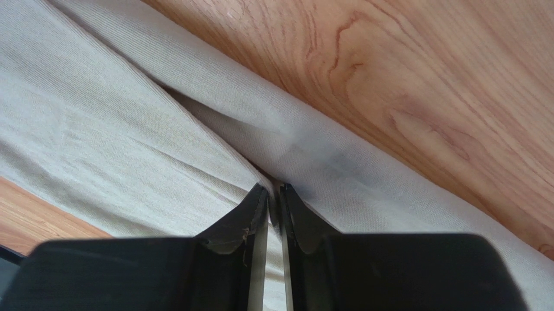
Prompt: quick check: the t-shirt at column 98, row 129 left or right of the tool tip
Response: Left

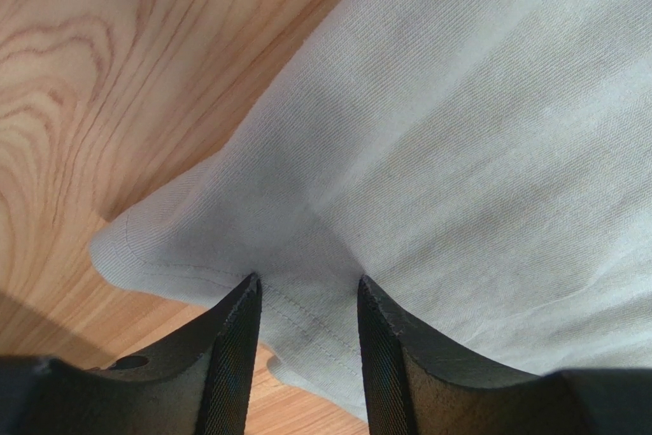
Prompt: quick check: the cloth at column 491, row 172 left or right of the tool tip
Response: Right

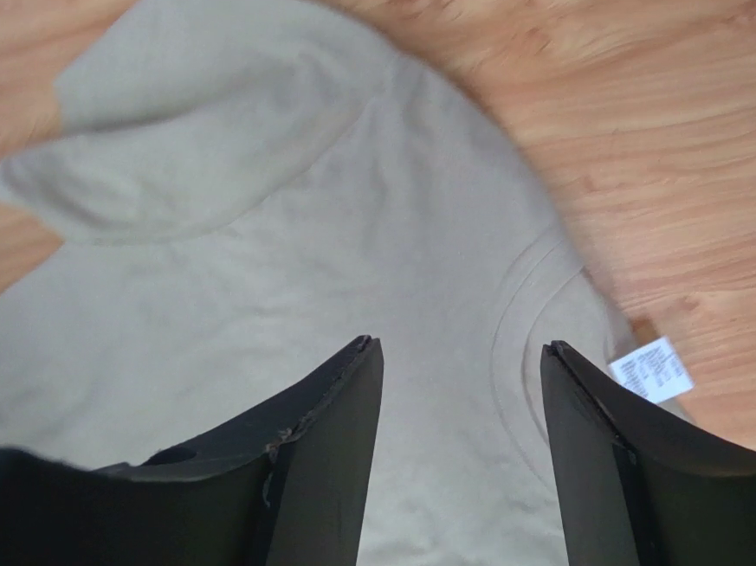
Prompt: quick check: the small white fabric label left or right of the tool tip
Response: Right

